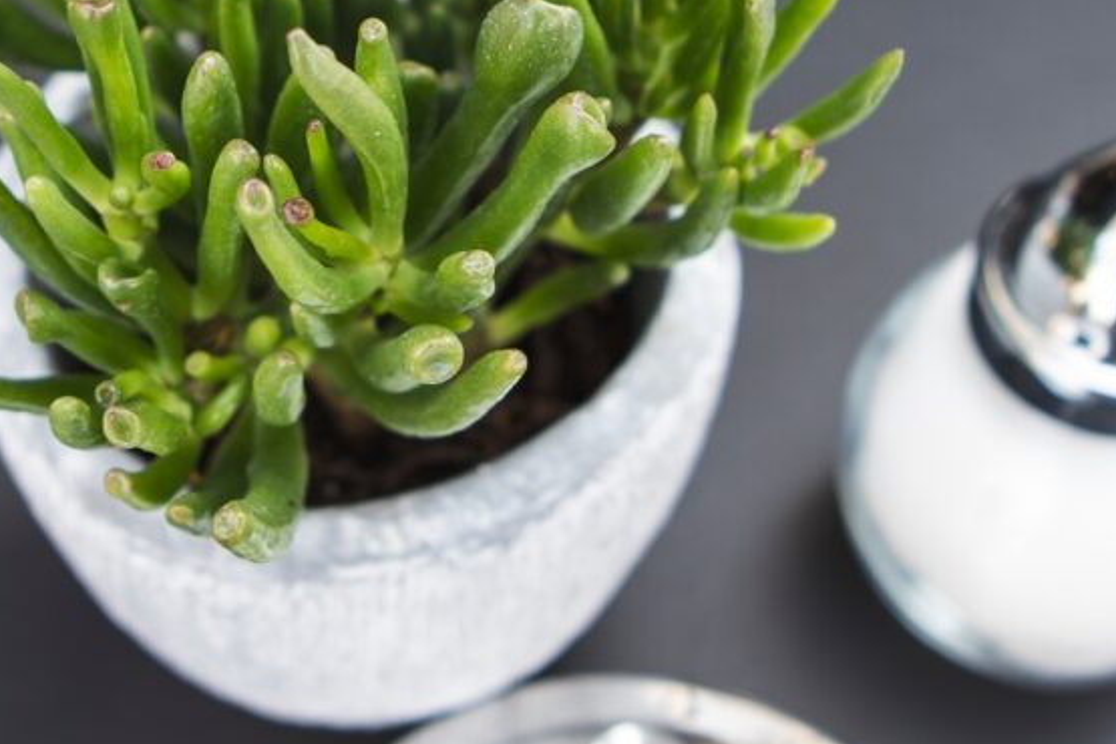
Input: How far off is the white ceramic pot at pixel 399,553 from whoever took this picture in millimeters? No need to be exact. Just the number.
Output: 555
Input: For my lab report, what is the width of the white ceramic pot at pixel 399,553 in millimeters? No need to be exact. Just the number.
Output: 115
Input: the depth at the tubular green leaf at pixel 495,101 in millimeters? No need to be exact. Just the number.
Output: 512
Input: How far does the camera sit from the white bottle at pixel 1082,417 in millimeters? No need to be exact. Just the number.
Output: 585
